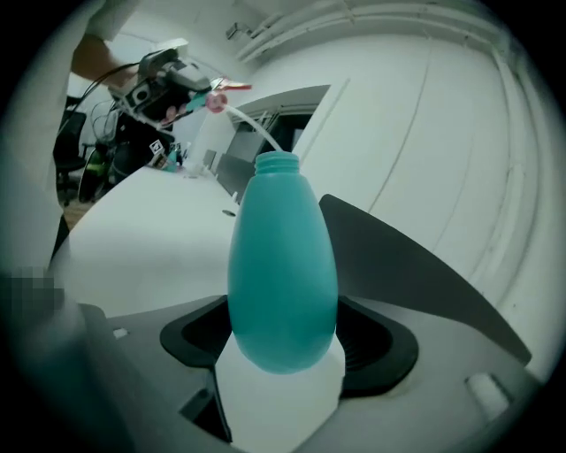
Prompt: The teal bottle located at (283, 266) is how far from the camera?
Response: Maybe 2.8 in.

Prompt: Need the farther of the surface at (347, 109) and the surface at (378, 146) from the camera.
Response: I'd go with the surface at (347, 109).

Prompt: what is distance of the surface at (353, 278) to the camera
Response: 11.1 in.

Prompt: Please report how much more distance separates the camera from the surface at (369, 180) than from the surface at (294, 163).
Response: The surface at (369, 180) is 15.9 in farther back.

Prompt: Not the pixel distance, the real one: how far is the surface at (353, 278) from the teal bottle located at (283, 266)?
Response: Roughly 11.2 in in a straight line.

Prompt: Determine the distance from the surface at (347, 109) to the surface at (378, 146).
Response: About 12.6 in, straight-line.

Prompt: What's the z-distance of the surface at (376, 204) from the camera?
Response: 18.7 in from the camera.

